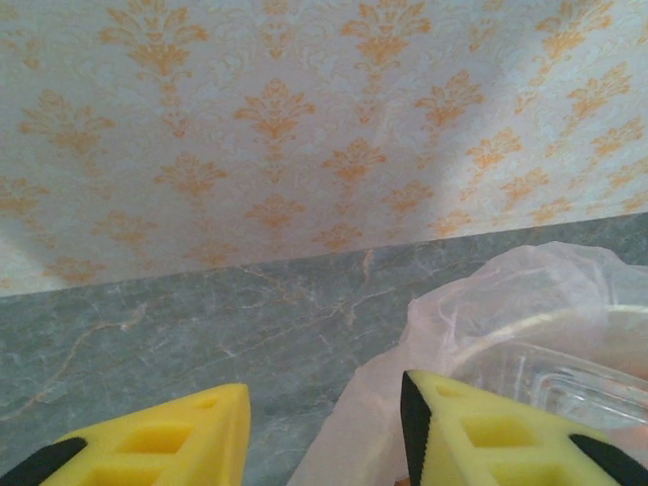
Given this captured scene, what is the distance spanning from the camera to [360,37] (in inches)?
10.15

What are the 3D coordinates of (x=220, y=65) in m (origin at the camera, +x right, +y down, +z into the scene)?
(-0.063, -0.115, 0.254)

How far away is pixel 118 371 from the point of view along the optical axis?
0.400 meters

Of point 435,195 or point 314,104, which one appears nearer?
point 314,104

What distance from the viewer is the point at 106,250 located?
0.397 meters

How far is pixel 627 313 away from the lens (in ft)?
0.460

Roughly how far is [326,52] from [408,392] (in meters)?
0.239

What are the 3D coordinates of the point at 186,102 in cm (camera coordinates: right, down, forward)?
(-9.1, -9.7, 27.3)

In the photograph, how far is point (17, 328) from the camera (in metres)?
0.412

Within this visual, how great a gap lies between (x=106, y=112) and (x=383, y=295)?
33.4 cm

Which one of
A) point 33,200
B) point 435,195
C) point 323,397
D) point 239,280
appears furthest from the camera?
point 239,280

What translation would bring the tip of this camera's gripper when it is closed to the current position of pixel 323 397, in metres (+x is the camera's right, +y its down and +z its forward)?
(0.003, 0.122, 0.312)

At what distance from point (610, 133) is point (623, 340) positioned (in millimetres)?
343

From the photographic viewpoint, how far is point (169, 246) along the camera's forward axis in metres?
0.414

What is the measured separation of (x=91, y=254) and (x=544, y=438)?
430 mm

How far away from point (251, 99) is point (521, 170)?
0.303 meters

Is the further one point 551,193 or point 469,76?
point 551,193

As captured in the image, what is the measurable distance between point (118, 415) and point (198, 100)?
304 millimetres

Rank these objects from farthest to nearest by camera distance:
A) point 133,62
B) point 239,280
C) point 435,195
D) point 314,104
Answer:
1. point 239,280
2. point 435,195
3. point 314,104
4. point 133,62

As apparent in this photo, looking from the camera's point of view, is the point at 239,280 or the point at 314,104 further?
the point at 239,280

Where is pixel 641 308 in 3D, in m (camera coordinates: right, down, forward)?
(0.116, 0.023, 0.142)

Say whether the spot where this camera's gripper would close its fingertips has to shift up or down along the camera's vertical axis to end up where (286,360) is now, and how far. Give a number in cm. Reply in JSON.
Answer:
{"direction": "down", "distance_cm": 8.9}

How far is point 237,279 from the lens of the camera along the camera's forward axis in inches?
18.28

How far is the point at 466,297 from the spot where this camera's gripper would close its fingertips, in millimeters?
71

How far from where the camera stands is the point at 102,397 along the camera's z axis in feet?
1.267

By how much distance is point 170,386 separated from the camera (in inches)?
15.65

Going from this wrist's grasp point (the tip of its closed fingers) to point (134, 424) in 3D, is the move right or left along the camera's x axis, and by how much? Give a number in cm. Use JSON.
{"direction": "left", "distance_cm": 3.4}
